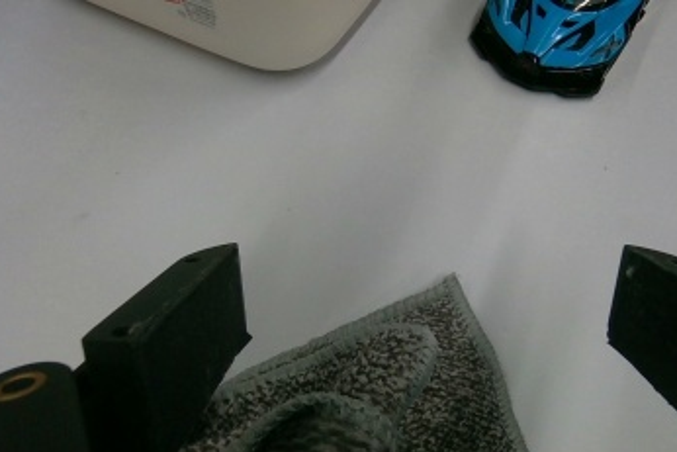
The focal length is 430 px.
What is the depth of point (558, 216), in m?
0.175
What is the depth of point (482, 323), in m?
0.155
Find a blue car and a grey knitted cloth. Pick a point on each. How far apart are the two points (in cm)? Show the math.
Blue car: at (552, 44), depth ≈ 19.0 cm
Grey knitted cloth: at (382, 396), depth ≈ 9.9 cm
Offset across the image ≈ 14.4 cm
Depth offset = 19.0 − 9.9 = 9.1 cm
Total distance = √(offset across the image² + depth offset²) = √(14.4² + 9.1²) = 17.0 cm
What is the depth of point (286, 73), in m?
0.202
